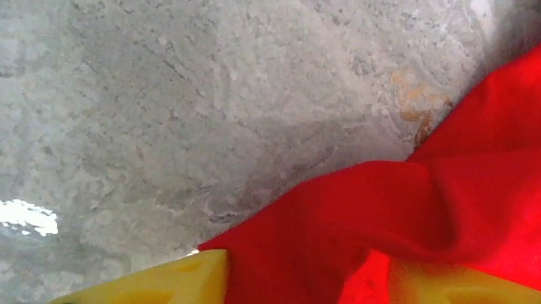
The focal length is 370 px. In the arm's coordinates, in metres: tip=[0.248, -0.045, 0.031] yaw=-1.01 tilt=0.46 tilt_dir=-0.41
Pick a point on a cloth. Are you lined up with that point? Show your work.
Cloth: pixel (496, 196)
Spot straight below the gripper: (309, 270)
Error right in the image ≈ 0.045 m
Error up in the image ≈ 0.018 m
Image right, in the arm's axes = (cos(yaw), sin(yaw)) = (cos(-1.01), sin(-1.01)) = (0.532, -0.847)
Image up, in the arm's axes = (-sin(yaw), cos(yaw)) = (0.847, 0.532)
Move = error right × image right + error up × image up = 0.045 × (0.532, -0.847) + 0.018 × (0.847, 0.532) = (0.039, -0.029) m
Goal = tip + move = (0.248, -0.045) + (0.039, -0.029) = (0.287, -0.074) m
Distance to move = √(0.039² + (-0.029)²) = 0.049 m
Lined up (within 0.02 m)? 0.049 ≥ 0.02, so no
